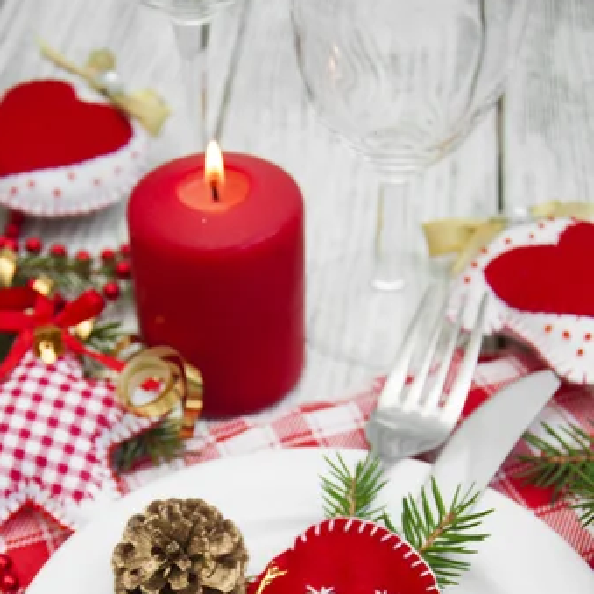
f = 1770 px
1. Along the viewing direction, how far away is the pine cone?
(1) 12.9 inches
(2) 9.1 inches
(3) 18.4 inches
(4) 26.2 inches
4
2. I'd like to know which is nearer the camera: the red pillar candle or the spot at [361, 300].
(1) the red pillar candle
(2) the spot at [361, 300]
1
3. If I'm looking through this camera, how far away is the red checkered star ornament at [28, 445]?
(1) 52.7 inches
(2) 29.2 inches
2
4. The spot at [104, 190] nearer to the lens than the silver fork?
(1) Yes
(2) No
2
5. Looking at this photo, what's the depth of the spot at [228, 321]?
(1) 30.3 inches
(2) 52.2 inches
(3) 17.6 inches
1
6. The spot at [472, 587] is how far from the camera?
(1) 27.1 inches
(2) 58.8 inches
1
